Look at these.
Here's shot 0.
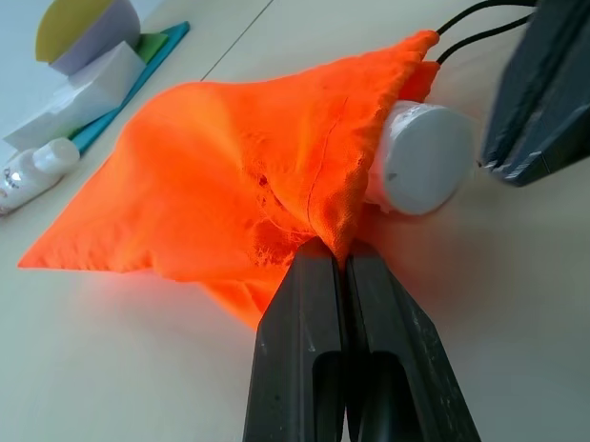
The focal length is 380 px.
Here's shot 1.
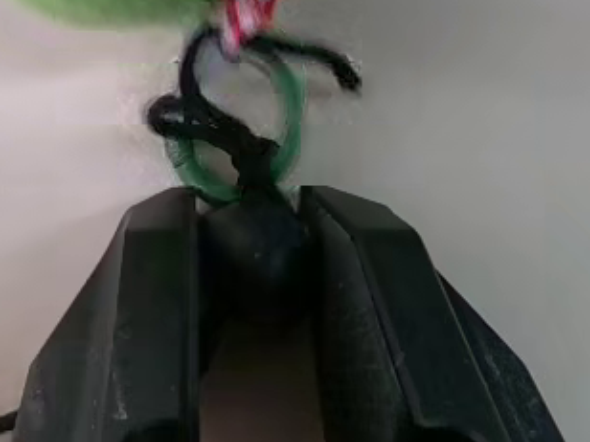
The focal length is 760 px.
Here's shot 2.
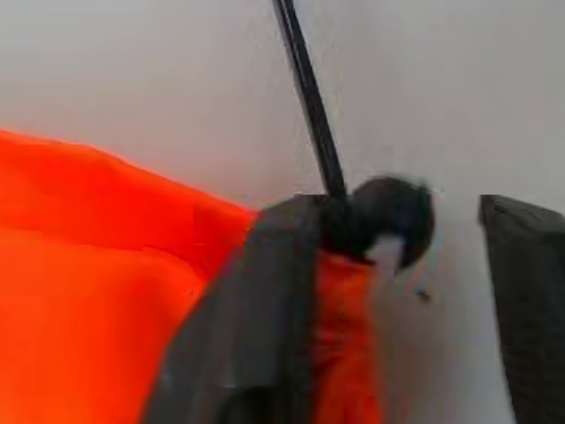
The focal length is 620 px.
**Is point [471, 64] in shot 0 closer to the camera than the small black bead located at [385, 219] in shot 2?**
No

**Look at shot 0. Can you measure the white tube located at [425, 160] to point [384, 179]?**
1.3 centimetres

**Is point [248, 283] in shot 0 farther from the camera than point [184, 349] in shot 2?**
Yes

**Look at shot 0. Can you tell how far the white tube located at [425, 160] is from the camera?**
10.7 centimetres

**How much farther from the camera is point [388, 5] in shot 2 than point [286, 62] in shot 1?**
3.5 centimetres

